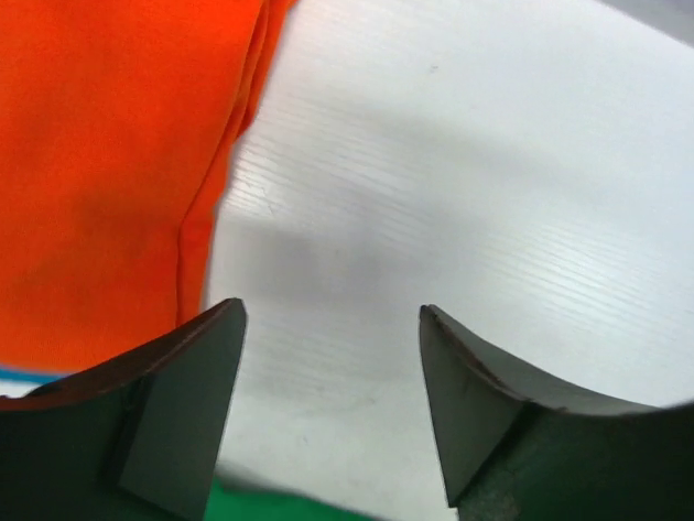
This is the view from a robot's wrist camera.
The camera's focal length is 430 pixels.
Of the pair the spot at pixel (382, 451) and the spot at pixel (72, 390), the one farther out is the spot at pixel (382, 451).
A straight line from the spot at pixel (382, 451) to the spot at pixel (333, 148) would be 15.7 centimetres long.
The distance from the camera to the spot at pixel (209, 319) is 12.1 centimetres.
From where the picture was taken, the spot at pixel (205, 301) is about 20.6 centimetres away.
